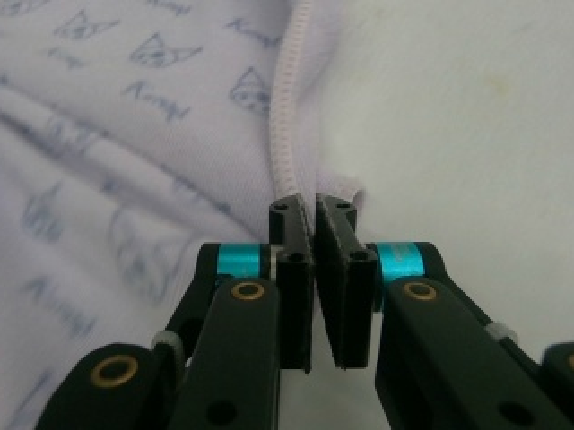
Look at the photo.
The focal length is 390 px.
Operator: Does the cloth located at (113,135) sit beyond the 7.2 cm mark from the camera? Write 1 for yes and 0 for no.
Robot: 1
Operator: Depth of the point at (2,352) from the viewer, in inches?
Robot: ~3.9 in
